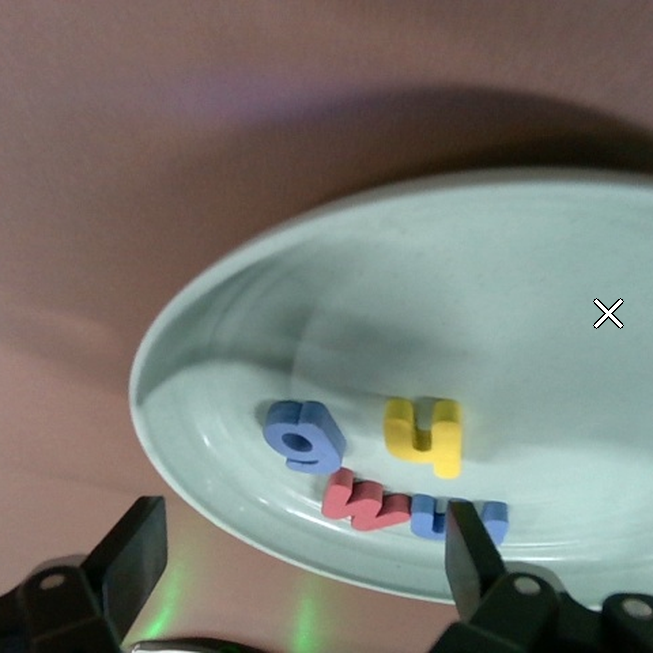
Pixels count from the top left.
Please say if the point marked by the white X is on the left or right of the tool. right
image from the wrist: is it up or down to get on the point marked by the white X up
